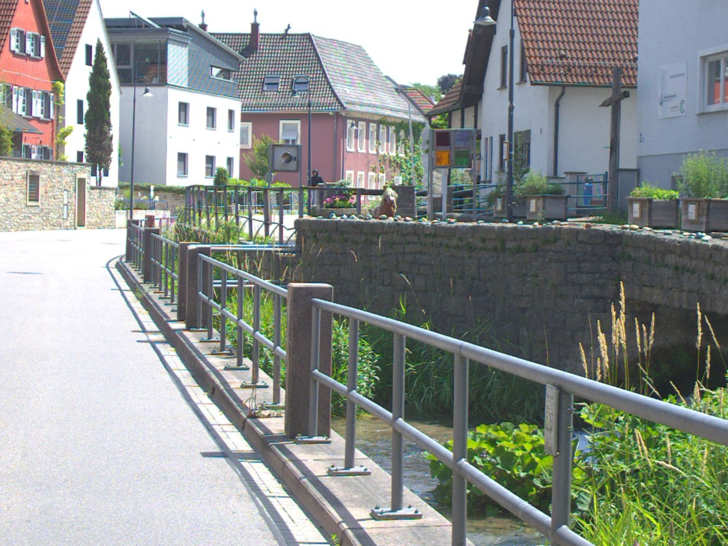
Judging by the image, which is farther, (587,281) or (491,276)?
(491,276)

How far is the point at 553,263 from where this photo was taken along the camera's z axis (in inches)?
792

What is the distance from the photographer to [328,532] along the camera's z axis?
9.64 m

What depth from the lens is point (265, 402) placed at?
14652 mm

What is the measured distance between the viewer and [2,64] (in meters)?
74.9

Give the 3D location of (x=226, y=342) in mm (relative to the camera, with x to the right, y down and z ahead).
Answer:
(-1656, 832, 21623)

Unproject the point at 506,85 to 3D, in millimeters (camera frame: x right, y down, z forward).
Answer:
(4550, -5980, 58002)

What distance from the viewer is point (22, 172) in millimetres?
70213

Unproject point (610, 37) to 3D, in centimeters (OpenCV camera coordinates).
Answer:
(691, -656, 5077)

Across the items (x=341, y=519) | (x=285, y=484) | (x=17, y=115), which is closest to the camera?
(x=341, y=519)

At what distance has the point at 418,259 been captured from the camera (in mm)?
22213

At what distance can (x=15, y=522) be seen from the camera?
9512 millimetres

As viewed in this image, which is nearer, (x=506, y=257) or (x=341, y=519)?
(x=341, y=519)

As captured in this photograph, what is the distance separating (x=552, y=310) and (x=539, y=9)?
32.4 metres

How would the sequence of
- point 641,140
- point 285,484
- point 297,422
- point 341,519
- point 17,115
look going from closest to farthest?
point 341,519, point 285,484, point 297,422, point 641,140, point 17,115

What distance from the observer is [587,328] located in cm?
1971

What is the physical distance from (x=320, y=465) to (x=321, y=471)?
314 millimetres

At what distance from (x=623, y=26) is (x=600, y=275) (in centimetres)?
3269

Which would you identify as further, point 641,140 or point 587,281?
point 641,140

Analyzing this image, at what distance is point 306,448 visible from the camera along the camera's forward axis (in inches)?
495

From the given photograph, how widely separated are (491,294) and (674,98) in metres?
22.4

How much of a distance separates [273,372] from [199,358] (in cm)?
449

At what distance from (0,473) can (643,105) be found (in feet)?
133
